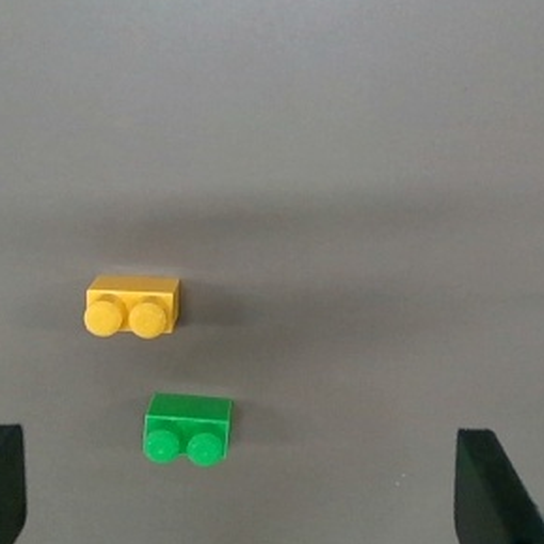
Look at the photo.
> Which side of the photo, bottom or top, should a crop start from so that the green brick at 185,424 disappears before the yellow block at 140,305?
bottom
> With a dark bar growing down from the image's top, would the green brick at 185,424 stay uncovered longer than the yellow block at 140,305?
yes
